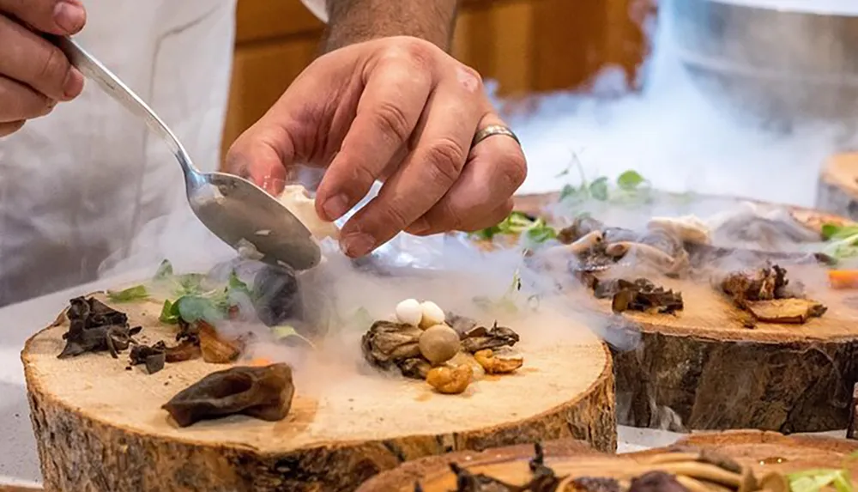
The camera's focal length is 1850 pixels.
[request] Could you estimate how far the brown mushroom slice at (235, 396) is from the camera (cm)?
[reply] 77.9
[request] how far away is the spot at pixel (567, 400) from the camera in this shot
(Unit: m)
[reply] 0.813
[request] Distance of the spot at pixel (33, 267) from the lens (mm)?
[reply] 1088
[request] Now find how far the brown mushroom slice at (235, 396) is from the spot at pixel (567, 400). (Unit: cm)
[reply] 14.6
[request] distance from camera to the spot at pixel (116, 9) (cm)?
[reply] 108.9
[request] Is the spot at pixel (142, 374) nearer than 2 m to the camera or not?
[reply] Yep
